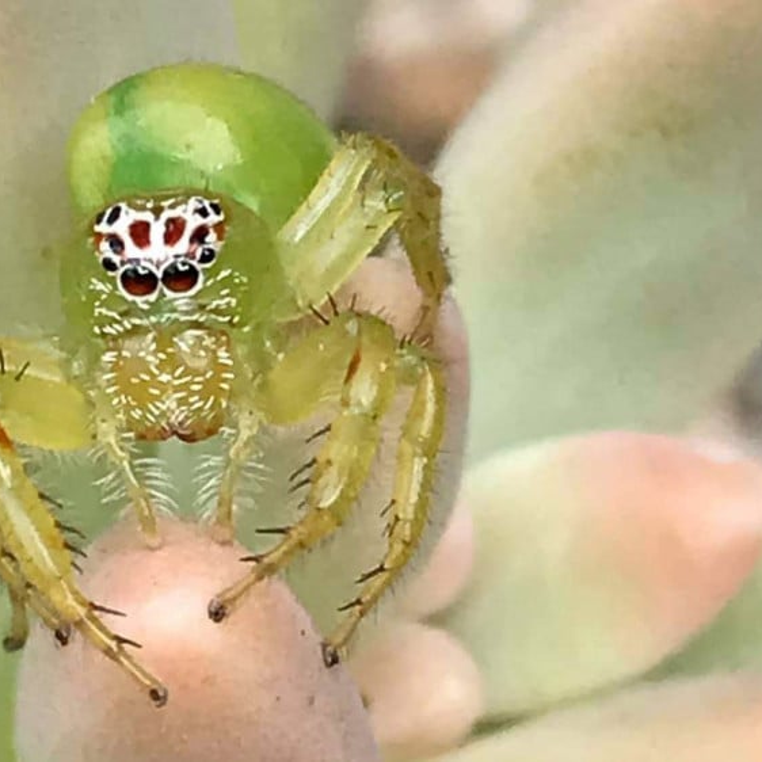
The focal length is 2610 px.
How wide is the spider where the fingers would close on it? I need it in cm. No need to be exact.
=> 1 cm
Say the depth of the spider. I need it in cm. No need to be exact.
=> 5 cm
